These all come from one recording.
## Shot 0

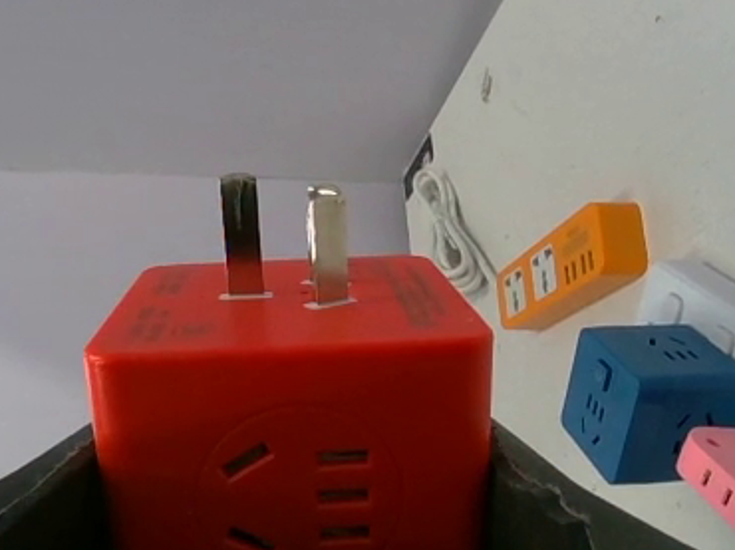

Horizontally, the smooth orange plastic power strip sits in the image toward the right.
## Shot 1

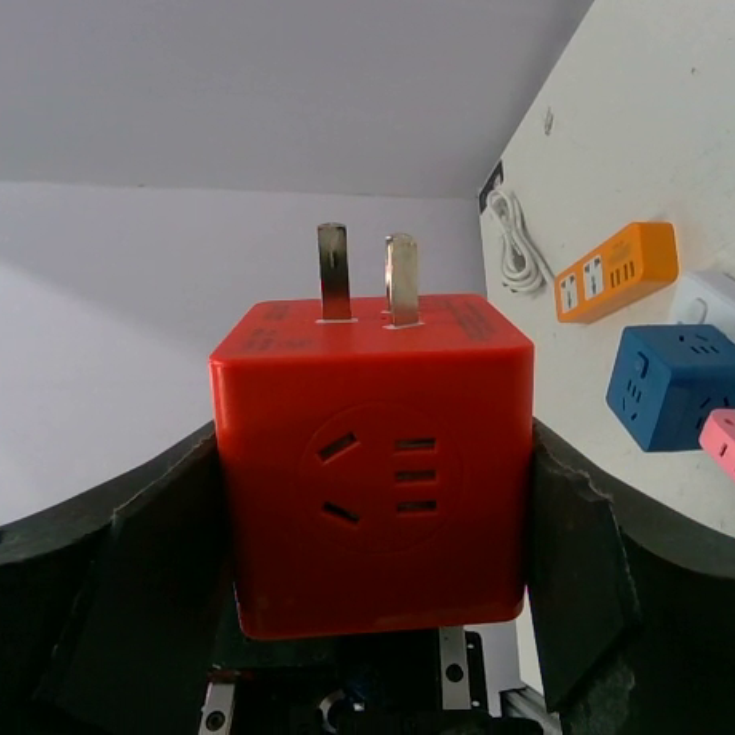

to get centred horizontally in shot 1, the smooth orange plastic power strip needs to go left.
